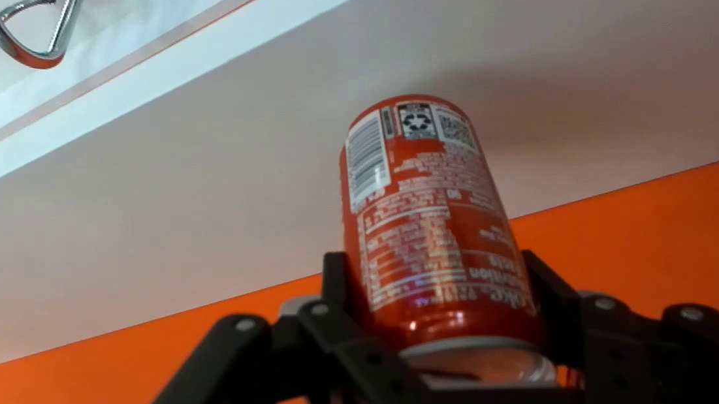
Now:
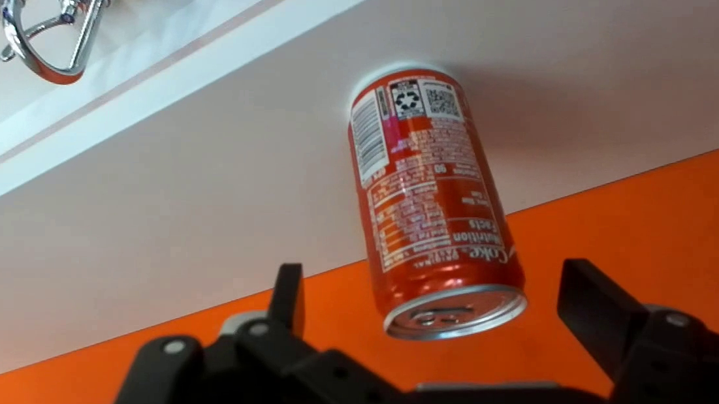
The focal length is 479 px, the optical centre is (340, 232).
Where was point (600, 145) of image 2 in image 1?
[607, 153]
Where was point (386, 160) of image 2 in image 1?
[386, 180]
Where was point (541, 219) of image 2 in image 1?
[542, 226]
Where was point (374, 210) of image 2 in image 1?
[365, 236]
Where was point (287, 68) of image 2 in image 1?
[274, 71]
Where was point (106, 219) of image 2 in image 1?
[81, 223]
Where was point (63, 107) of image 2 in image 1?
[48, 90]
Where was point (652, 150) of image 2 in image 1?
[660, 158]
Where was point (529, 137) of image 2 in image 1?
[533, 144]
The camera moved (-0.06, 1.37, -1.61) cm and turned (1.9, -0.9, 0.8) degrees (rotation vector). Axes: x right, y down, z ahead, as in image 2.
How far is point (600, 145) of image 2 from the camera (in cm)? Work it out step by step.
Same point in image 1: (607, 153)
Lens distortion: small
Without the rotation = (607, 153) rotated by (-1.9, 0.9, -0.8) degrees = (615, 165)
Disparity in y = 165 - 145 = 20 px
Pixels from centre = 165 - 232 = -67 px
Depth = (focal length · move down - pixels from centre · move ahead) / disparity = (479 · 1.37 - (-67) · (-1.61)) / 20 = (656.23 - 107.87) / 20 = 548.36 / 20 = 27.4 cm
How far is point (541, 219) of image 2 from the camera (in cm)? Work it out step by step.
Same point in image 1: (542, 226)
Lens distortion: small
Without the rotation = (542, 226) rotated by (-1.9, 0.9, -0.8) degrees = (551, 239)
Disparity in y = 239 - 219 = 20 px
Pixels from centre = 239 - 232 = 7 px
Depth = (focal length · move down - pixels from centre · move ahead) / disparity = (479 · 1.37 - 7 · (-1.61)) / 20 = (656.23 - (-11.27)) / 20 = 667.5 / 20 = 33.4 cm
